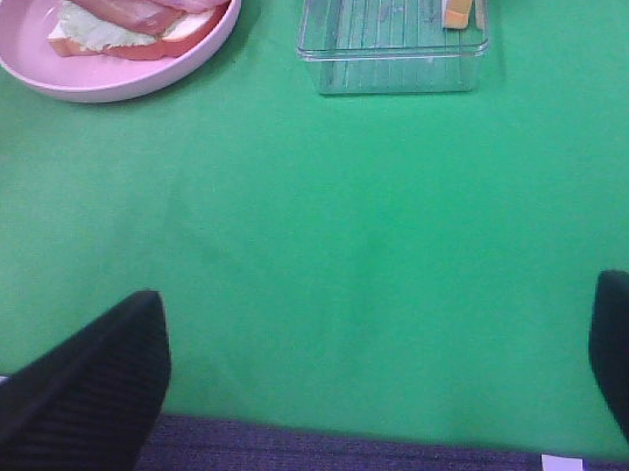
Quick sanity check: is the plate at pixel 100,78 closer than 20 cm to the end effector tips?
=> No
